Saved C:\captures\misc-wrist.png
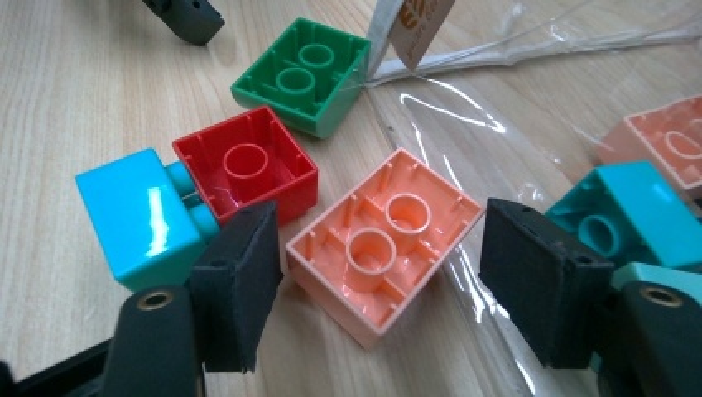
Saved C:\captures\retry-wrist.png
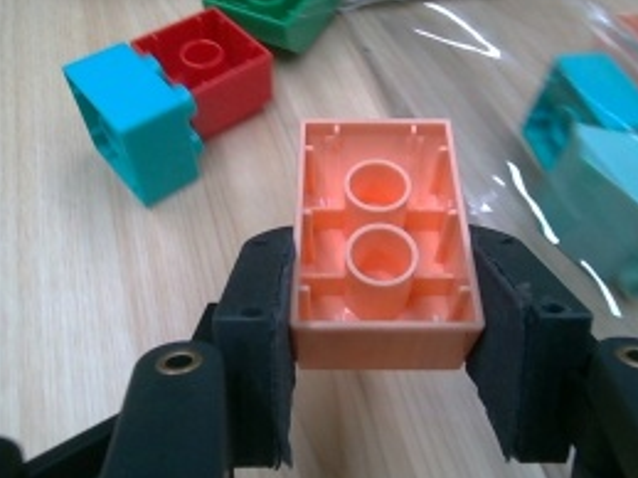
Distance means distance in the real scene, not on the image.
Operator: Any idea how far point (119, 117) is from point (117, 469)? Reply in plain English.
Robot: It comes to 103 millimeters.
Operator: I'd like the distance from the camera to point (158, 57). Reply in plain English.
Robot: 167 millimeters.
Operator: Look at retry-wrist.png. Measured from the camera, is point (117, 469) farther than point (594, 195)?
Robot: no
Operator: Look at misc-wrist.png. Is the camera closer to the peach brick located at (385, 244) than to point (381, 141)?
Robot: yes
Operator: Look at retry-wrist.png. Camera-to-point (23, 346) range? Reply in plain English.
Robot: The camera is 134 millimeters from point (23, 346).
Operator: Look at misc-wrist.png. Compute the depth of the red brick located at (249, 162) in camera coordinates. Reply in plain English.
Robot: Around 107 millimeters.
